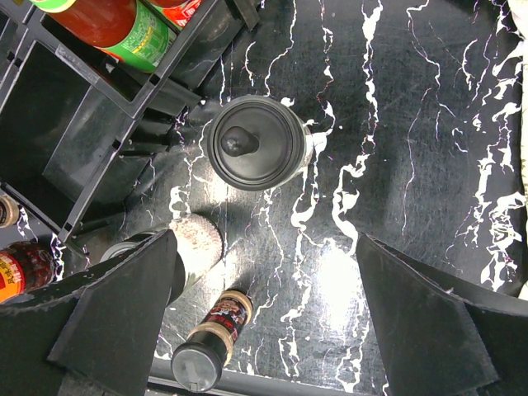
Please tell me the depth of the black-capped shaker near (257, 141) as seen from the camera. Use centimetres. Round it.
20 cm

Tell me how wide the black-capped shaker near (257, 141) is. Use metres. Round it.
0.06 m

